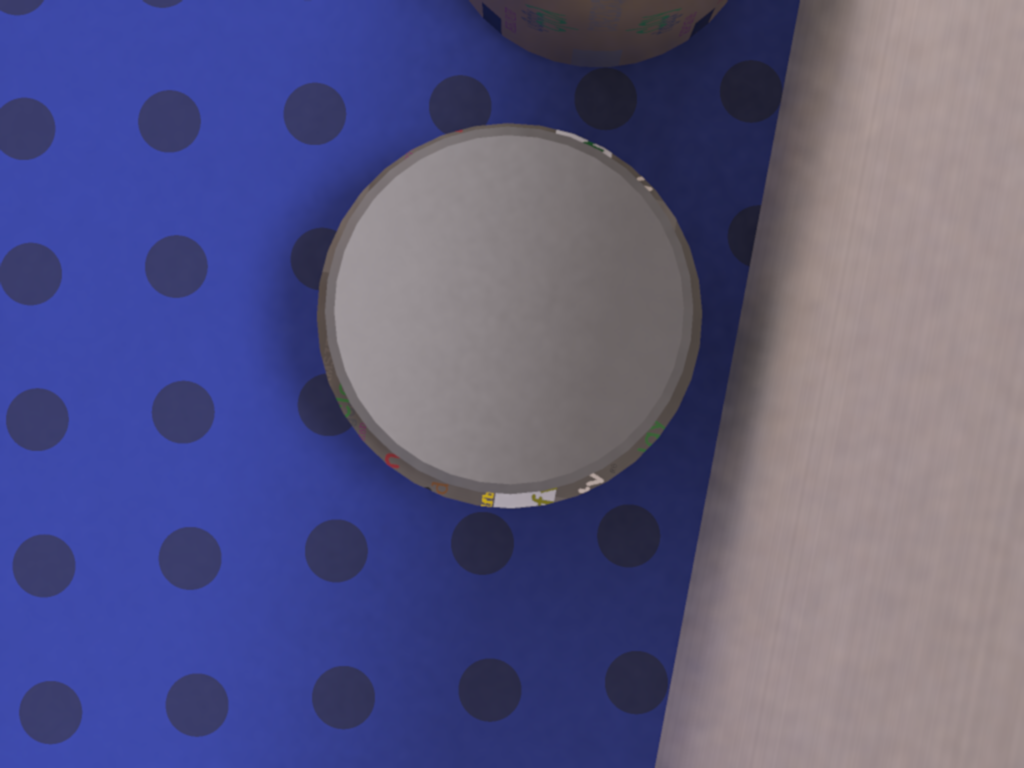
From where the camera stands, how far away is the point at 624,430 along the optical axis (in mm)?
462

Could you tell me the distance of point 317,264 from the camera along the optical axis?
0.560m

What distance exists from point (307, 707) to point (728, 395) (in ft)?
0.407

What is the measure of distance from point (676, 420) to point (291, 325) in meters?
0.094

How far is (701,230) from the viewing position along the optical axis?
0.560 metres

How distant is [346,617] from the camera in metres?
0.557

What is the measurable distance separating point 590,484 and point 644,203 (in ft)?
0.196

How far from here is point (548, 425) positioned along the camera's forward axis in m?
0.462

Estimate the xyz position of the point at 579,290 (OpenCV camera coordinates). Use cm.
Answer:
(1.3, -1.8, 46.3)

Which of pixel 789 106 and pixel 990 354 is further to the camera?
pixel 789 106

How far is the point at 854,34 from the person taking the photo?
42.8 cm

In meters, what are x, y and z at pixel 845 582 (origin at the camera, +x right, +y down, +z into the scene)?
(0.044, 0.026, 0.312)

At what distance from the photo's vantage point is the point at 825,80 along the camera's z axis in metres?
0.465

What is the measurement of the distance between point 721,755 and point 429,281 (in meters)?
0.111

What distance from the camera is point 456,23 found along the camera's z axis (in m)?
0.561

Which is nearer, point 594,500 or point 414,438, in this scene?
point 414,438

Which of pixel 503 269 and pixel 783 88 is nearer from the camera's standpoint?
pixel 503 269

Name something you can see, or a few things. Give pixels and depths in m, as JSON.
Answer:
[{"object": "jar", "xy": [509, 315], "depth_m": 0.463}]
